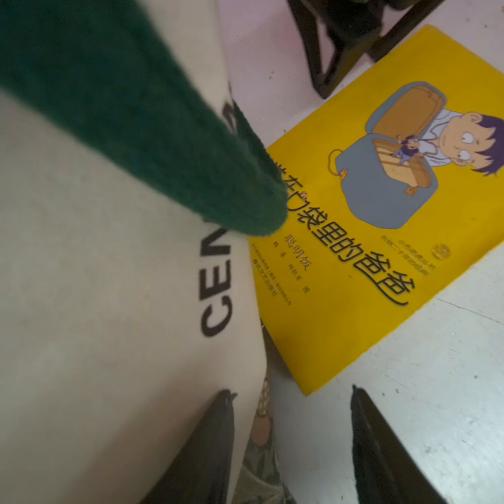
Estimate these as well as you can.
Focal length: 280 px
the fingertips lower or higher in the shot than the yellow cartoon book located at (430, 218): lower
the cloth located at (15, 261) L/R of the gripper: left
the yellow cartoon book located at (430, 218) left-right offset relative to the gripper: right 3.5 inches
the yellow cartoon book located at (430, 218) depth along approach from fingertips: 4.1 inches
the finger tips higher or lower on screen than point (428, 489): higher
